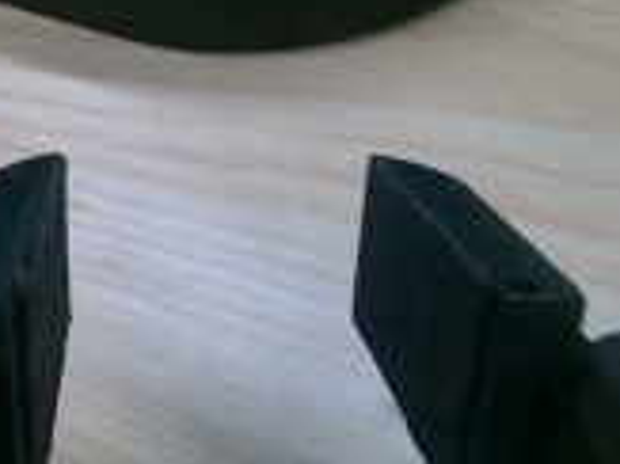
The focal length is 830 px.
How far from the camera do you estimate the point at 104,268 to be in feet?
0.501

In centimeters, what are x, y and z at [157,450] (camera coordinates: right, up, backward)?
(-2.5, -3.6, -13.6)

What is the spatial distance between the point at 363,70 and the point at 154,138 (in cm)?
4.7

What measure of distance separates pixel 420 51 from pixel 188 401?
0.091 metres

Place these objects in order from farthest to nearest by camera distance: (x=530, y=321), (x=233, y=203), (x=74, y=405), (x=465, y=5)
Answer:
1. (x=465, y=5)
2. (x=233, y=203)
3. (x=74, y=405)
4. (x=530, y=321)

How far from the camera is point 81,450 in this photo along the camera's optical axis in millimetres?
135

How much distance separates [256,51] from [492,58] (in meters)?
0.049

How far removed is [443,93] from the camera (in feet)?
0.580

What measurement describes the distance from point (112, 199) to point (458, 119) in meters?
0.071

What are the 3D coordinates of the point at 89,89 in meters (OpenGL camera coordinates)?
(-0.048, 0.031, -0.175)

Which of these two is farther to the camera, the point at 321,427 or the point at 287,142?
the point at 287,142

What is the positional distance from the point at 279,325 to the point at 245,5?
66 mm

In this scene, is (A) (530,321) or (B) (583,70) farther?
(B) (583,70)

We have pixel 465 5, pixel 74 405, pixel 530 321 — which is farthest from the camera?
pixel 465 5

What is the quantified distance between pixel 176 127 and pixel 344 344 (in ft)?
0.189

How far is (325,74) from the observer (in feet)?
0.587

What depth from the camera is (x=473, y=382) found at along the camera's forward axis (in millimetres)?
79

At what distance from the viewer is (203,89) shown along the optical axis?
0.176m

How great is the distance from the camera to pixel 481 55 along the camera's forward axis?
0.598ft

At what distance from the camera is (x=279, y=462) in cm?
13.6

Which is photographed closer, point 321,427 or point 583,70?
point 321,427

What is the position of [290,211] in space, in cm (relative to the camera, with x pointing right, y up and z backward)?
(-0.4, 0.4, -16.1)

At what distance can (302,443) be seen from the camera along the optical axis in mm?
138
